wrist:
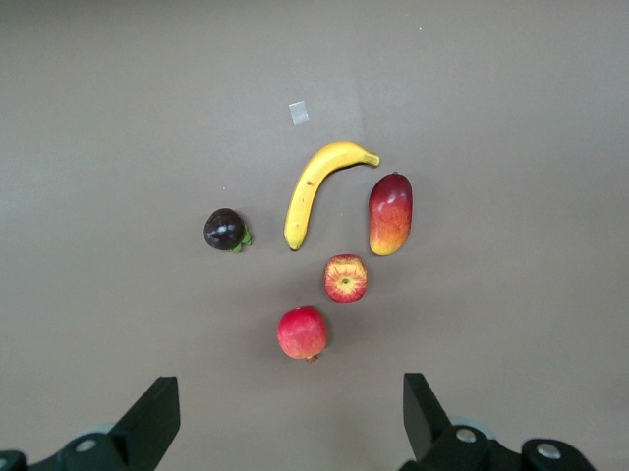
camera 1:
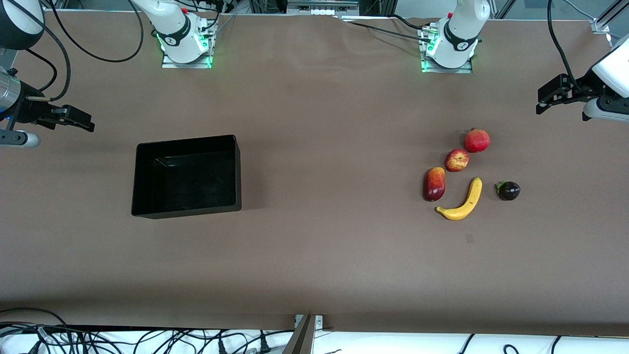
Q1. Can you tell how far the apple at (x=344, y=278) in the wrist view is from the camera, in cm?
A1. 55 centimeters

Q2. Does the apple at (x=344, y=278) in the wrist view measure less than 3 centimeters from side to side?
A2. No

